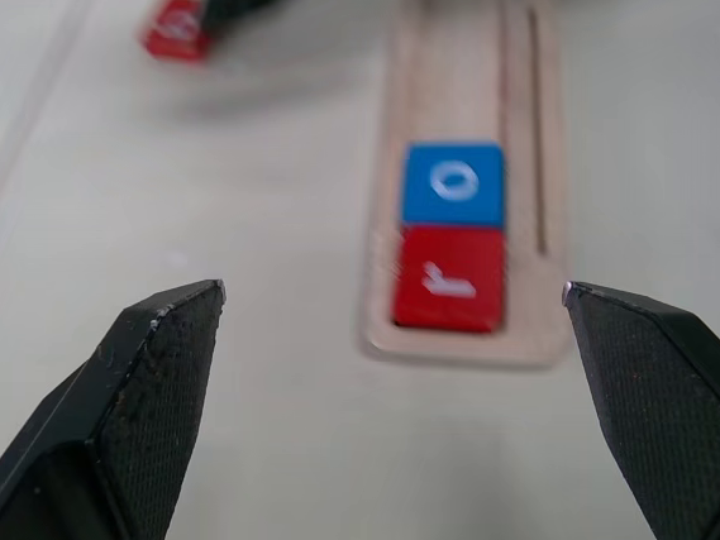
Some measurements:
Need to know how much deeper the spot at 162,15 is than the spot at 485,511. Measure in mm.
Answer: 104 millimeters
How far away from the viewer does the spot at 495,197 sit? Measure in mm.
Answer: 155 millimeters
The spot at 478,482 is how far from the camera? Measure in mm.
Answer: 125 millimeters
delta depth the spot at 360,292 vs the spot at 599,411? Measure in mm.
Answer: 64 millimeters
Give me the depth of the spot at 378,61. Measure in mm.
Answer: 192 millimeters
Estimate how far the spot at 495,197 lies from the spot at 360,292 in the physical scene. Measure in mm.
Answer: 51 millimeters
